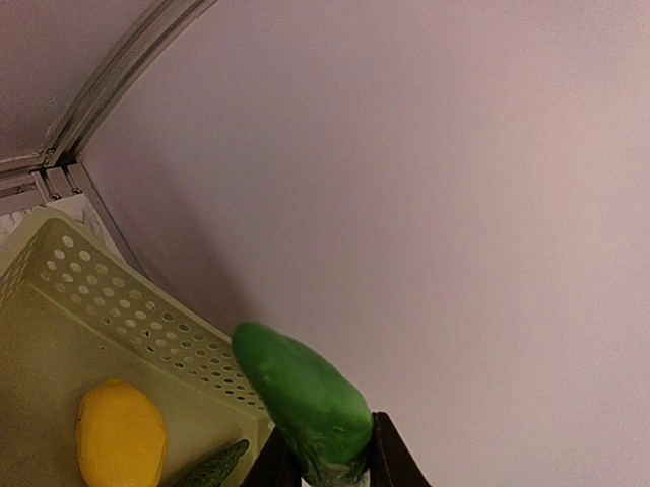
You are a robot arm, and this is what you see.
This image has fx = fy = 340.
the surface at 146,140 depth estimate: 11.3 in
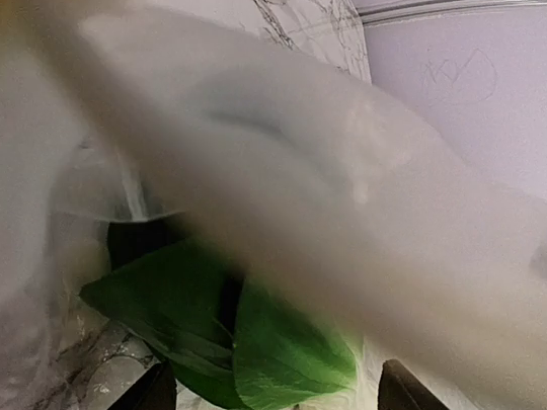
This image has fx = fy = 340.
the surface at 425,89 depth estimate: 22.9 in
